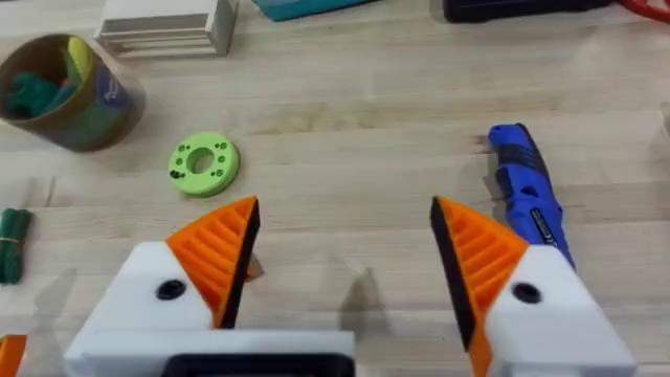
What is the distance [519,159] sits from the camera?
1.381 feet

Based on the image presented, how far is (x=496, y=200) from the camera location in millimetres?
443

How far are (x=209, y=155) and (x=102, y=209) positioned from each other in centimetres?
15.9

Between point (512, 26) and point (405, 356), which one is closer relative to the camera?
point (405, 356)

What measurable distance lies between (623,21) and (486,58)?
0.187 m

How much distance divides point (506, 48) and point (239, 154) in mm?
387

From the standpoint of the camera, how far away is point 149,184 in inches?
20.15

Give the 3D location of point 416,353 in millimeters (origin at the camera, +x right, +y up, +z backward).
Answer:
(79, -176, -395)

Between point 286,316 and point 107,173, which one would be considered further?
point 107,173

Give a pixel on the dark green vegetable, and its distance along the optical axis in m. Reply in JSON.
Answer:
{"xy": [13, 246], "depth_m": 0.487}

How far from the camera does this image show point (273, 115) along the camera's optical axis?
0.527m

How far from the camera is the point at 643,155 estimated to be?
440 millimetres

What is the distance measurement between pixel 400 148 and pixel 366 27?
20.5 cm

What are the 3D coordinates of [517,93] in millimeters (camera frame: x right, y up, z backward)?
(229, 114, -491)

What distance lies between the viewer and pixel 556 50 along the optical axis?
0.508m

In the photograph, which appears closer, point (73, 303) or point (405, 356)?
point (405, 356)

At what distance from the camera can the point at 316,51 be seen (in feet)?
1.837

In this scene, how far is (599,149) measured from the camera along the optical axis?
45.0cm
